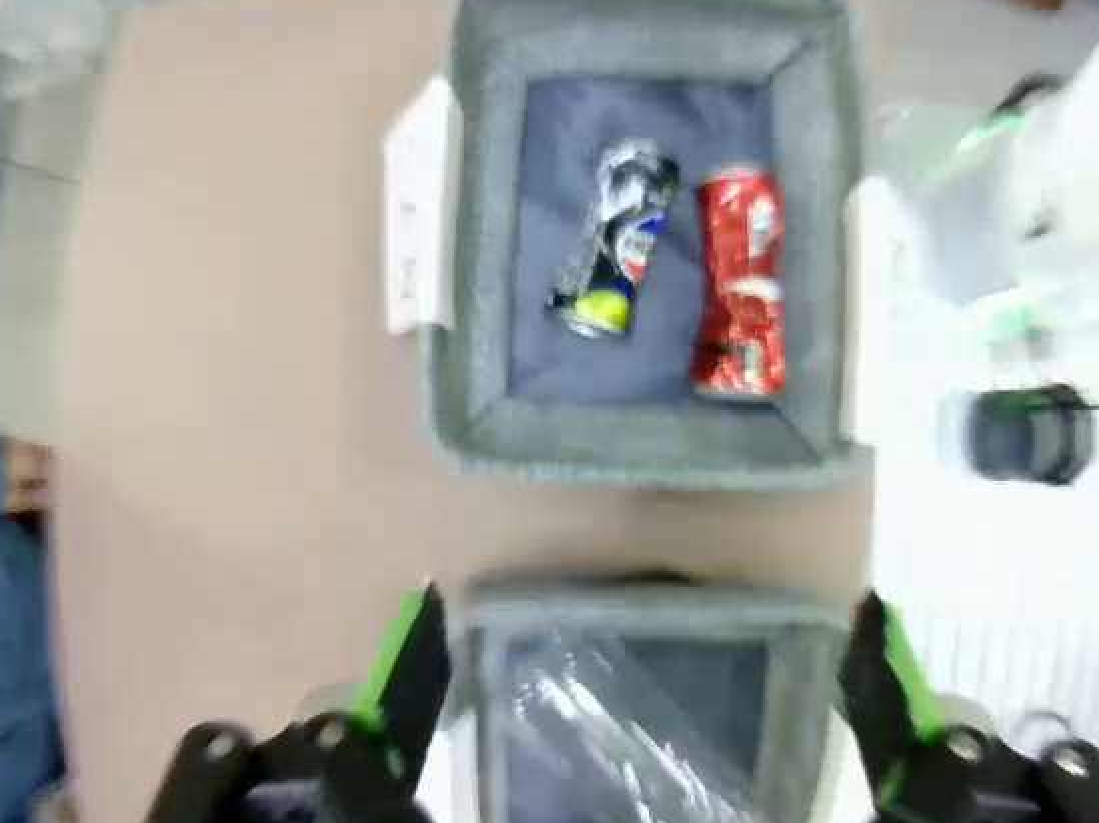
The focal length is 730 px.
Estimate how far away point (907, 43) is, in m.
1.189
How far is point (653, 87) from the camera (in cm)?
43.5
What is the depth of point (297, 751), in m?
0.091
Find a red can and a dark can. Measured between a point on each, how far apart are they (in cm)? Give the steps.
Red can: at (737, 365), depth ≈ 39.0 cm
Dark can: at (595, 297), depth ≈ 39.6 cm
Gap across the image ≈ 8.6 cm
Depth gap = 39.6 - 39.0 = 0.6 cm
Straight-line distance = √(gap across the image² + depth gap²) = √(8.6² + 0.6²) = 8.6 cm
